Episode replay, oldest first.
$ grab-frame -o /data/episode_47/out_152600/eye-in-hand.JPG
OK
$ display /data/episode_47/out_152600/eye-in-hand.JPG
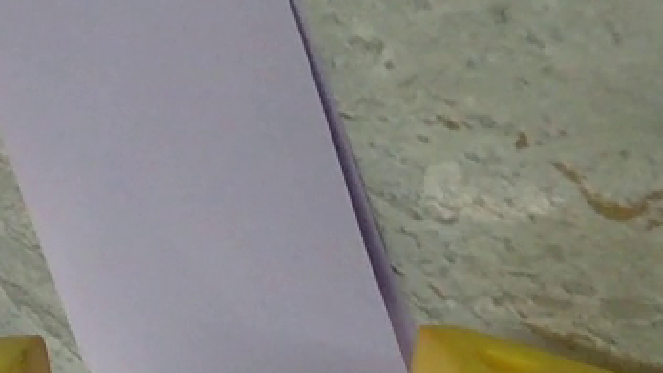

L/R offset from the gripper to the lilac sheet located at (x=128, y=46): 0.018 meters to the left
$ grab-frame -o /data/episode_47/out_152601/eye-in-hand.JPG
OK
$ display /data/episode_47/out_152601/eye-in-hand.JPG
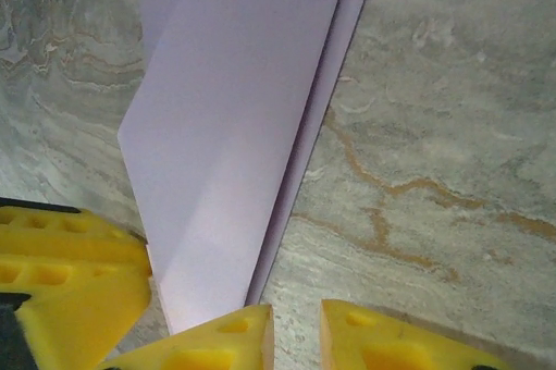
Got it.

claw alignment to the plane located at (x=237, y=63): 0.015 meters to the left and 0.048 meters up
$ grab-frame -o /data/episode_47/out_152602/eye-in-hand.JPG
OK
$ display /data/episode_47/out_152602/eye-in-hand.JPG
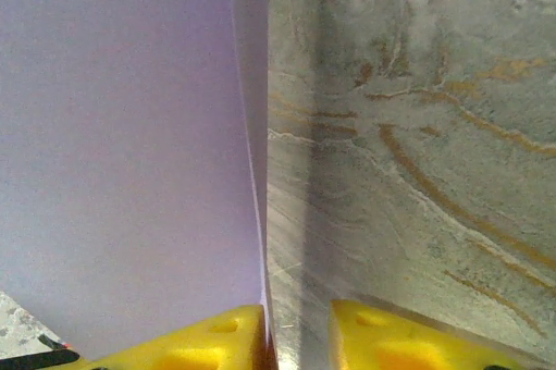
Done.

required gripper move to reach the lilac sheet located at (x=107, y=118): 0.051 meters to the left, 0.034 meters up and 0.040 meters forward
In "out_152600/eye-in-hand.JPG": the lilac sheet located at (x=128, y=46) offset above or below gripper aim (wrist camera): 0.020 meters up
